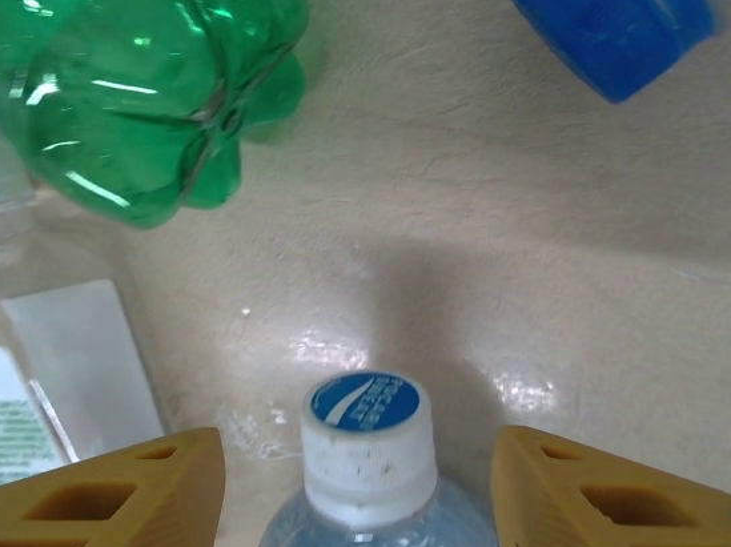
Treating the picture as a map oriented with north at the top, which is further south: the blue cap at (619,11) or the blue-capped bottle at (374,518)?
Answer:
the blue-capped bottle
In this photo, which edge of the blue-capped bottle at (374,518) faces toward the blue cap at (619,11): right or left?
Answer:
right
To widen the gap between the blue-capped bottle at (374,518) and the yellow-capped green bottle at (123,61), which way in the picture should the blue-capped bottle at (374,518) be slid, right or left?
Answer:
right
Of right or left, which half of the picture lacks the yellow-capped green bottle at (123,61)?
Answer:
right
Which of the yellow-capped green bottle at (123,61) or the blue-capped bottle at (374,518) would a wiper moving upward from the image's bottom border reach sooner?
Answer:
the blue-capped bottle
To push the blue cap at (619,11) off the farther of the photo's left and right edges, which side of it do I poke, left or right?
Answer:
right
